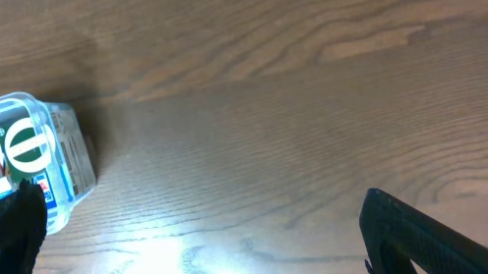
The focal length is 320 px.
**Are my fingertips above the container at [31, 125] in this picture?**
Nope.

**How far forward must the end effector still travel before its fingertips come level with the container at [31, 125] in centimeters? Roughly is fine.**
Around 20 cm forward.

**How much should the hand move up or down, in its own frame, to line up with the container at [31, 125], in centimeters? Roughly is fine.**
Shift 8 cm down.

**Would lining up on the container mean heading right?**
Nope

